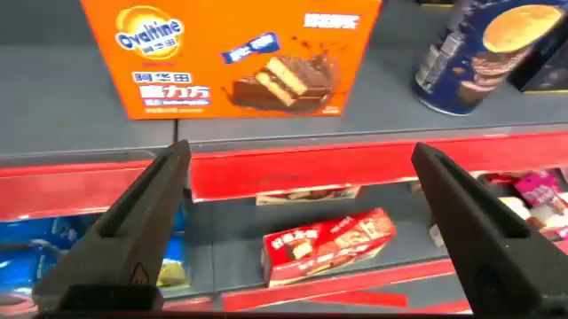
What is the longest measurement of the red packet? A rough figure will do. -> 24 cm
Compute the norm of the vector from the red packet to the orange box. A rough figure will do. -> 39 cm
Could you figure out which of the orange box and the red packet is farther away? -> the red packet
